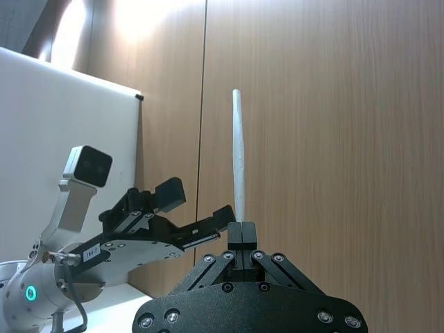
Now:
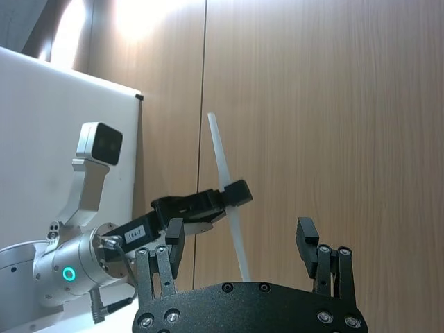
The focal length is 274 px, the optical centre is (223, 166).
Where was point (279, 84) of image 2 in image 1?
[279, 84]
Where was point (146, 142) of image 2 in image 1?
[146, 142]
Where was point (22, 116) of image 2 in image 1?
[22, 116]
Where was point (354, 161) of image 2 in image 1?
[354, 161]
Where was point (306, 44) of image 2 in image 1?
[306, 44]
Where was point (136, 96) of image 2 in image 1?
[136, 96]
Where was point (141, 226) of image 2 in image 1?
moved
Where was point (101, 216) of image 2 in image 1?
hidden
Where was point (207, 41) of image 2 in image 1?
[207, 41]
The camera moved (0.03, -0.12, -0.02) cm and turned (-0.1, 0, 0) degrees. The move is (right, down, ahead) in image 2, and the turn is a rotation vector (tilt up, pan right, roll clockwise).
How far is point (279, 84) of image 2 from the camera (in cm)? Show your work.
In image 1: (279, 84)
Lens distortion: small
With the camera's turn undone = (279, 84) rotated by (0.1, 0, 0) degrees = (279, 83)
Disparity in y = 83 − 84 = -1 px, too small to triangulate
Estimated depth ≈ 56.5 cm
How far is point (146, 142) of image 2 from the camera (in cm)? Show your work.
In image 1: (146, 142)
Lens distortion: small
With the camera's turn undone = (146, 142) rotated by (0.1, 0, 0) degrees = (146, 142)
Disparity in x = 146 − 146 = 0 px, too small to triangulate
Estimated depth ≈ 94.3 cm
